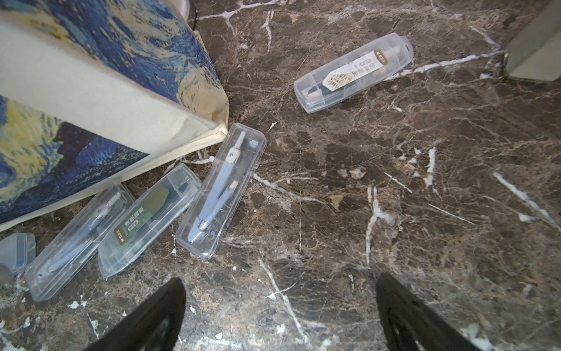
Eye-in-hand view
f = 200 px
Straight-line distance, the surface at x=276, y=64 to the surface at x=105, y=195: 26.3 cm.
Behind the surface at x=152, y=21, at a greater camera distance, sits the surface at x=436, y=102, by 5.8 cm.
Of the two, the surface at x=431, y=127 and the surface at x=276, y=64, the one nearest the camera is the surface at x=431, y=127.
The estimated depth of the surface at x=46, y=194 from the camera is 18.5 cm.
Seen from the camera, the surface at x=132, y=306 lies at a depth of 21.2 cm.
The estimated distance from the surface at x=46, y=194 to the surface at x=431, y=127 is 38.7 cm.
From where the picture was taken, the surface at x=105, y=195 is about 23.8 cm away.
